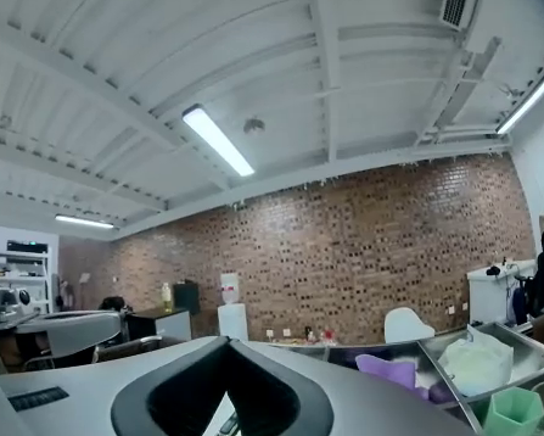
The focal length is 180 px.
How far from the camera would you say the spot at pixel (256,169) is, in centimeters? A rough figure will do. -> 376 cm
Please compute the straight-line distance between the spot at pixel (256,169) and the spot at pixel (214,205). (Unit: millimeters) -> 1134 mm
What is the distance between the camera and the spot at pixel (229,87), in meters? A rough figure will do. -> 1.91 m
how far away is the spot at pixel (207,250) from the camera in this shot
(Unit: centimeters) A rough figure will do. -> 363 cm
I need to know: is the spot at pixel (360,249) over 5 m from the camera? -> no
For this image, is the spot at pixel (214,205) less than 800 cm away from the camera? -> yes
